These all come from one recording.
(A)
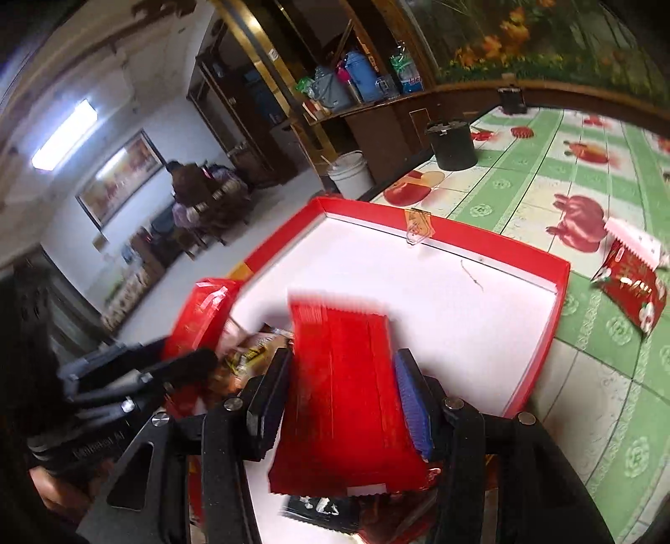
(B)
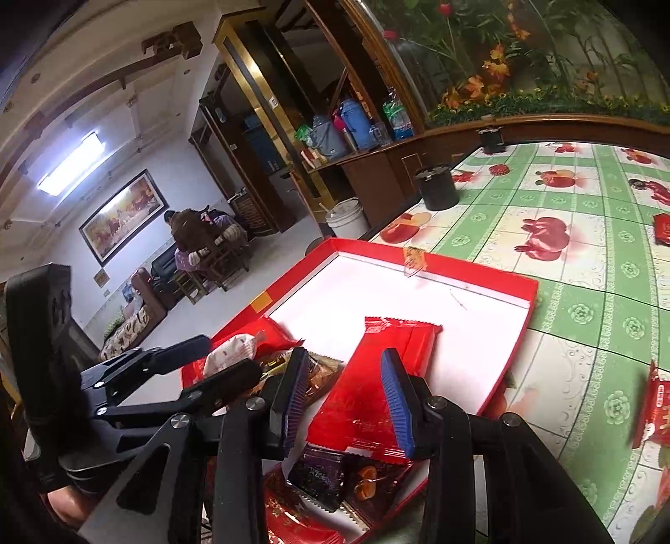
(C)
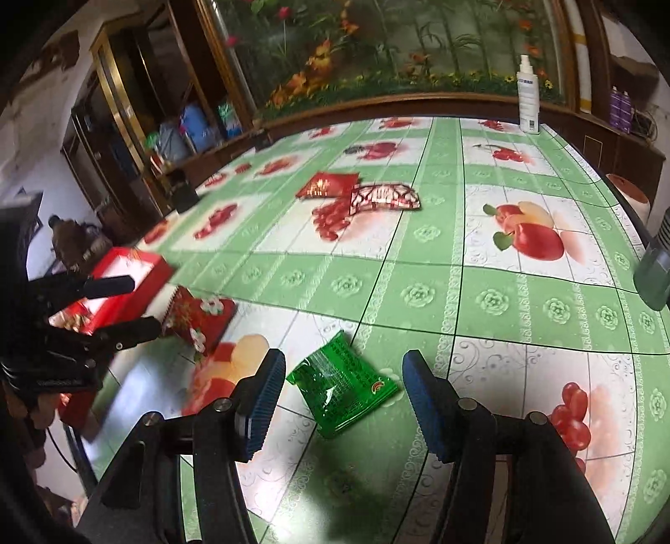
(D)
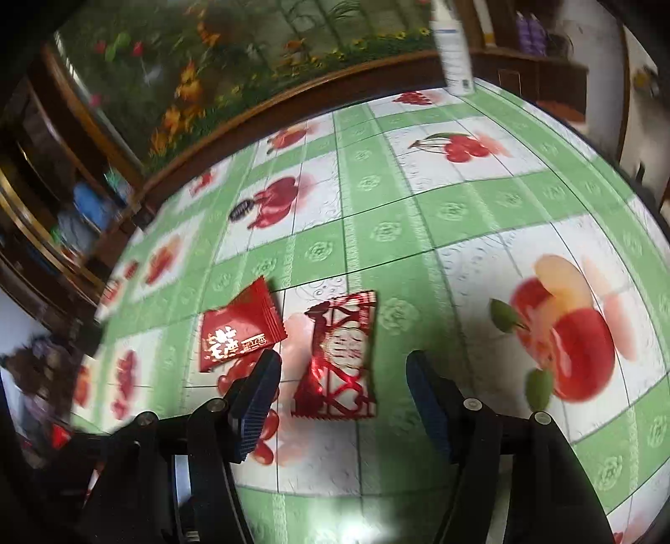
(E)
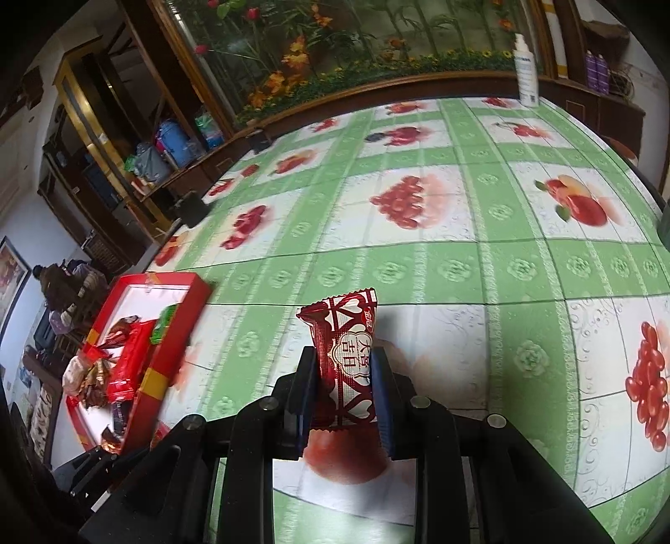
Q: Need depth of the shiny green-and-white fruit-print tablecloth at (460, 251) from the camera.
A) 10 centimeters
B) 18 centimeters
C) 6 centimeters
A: B
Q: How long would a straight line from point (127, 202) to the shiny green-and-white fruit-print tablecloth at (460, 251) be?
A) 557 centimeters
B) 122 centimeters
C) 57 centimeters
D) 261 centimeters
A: D
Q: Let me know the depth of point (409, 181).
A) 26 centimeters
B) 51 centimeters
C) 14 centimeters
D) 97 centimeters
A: A
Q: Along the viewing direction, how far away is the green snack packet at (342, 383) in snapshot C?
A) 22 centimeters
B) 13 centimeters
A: B
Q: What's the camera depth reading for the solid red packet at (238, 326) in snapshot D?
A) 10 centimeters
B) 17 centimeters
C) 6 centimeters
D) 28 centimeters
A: B
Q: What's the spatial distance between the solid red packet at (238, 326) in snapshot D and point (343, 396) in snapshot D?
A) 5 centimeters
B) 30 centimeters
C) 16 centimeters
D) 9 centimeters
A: D
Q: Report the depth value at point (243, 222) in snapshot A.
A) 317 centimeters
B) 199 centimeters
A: A
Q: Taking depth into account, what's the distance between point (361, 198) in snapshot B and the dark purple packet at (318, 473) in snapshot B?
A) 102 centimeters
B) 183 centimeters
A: B
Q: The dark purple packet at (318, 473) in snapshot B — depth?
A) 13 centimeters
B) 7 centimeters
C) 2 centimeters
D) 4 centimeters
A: A
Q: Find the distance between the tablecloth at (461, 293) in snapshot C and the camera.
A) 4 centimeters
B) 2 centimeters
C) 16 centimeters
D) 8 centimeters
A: C
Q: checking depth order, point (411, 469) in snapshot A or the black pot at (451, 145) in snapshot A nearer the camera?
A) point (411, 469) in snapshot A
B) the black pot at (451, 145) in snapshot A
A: A
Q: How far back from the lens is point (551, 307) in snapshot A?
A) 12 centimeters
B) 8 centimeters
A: A
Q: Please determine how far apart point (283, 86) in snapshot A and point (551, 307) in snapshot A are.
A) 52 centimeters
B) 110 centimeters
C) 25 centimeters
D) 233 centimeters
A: D
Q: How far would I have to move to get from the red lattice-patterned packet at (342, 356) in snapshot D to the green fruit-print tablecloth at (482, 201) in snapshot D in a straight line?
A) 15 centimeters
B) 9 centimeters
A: A
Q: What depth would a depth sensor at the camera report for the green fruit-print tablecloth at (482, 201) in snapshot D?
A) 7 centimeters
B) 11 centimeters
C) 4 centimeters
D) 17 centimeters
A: D
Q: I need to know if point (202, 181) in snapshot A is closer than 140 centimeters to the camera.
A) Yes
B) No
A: B
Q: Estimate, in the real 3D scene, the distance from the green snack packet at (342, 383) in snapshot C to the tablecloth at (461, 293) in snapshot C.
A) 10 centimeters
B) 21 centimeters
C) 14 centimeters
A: A
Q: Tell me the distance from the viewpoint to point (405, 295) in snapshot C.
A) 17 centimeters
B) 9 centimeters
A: A
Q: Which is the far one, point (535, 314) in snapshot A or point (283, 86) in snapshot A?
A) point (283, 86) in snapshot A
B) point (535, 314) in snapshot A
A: A
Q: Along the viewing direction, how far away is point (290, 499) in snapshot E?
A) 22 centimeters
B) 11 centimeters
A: B
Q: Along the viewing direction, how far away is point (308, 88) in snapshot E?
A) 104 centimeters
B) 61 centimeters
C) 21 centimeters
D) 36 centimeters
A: A
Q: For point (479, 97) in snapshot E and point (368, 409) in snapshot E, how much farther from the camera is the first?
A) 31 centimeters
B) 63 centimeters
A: A
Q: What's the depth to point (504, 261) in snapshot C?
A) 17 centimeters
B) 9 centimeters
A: A
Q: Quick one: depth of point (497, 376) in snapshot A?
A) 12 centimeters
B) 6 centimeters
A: A
